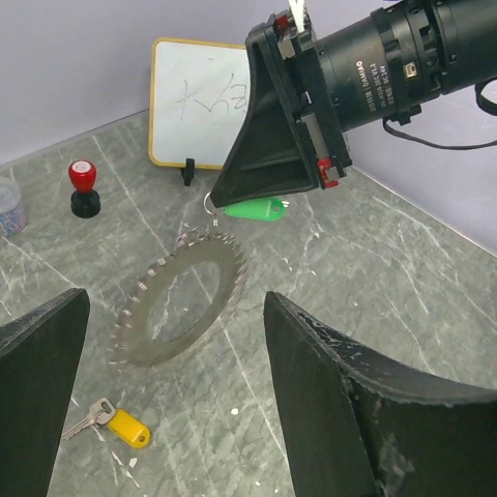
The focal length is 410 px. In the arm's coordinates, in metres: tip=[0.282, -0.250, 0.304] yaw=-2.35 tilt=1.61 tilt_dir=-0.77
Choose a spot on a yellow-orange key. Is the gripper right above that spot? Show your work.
Yellow-orange key: pixel (124, 425)
Going straight down, the gripper lands at: (155, 488)
Gap right in the picture ≈ -0.033 m
Gap up in the picture ≈ 0.052 m
Picture right, in the arm's axes = (cos(yaw), sin(yaw)) = (cos(-2.35), sin(-2.35)) = (-0.703, -0.711)
Picture up, in the arm's axes = (-sin(yaw), cos(yaw)) = (0.711, -0.703)
Move = gap right × picture right + gap up × picture up = -0.033 × (-0.703, -0.711) + 0.052 × (0.711, -0.703) = (0.060, -0.013) m
Target = tip + move = (0.282, -0.250) + (0.060, -0.013) = (0.342, -0.263) m
Distance to move = √(0.060² + (-0.013)²) = 0.061 m
Lined up (within 0.02 m)? 0.061 ≥ 0.02, so no
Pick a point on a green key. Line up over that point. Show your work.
Green key: pixel (262, 209)
Going straight down, the gripper lands at: (155, 488)
Gap right in the picture ≈ 0.059 m
Gap up in the picture ≈ 0.144 m
Picture right, in the arm's axes = (cos(yaw), sin(yaw)) = (cos(-2.35), sin(-2.35)) = (-0.703, -0.711)
Picture up, in the arm's axes = (-sin(yaw), cos(yaw)) = (0.711, -0.703)
Move = gap right × picture right + gap up × picture up = 0.059 × (-0.703, -0.711) + 0.144 × (0.711, -0.703) = (0.061, -0.143) m
Target = tip + move = (0.282, -0.250) + (0.061, -0.143) = (0.343, -0.393) m
Distance to move = √(0.061² + (-0.143)²) = 0.155 m
Lined up before the move (within 0.02 m)? 0.155 ≥ 0.02, so no
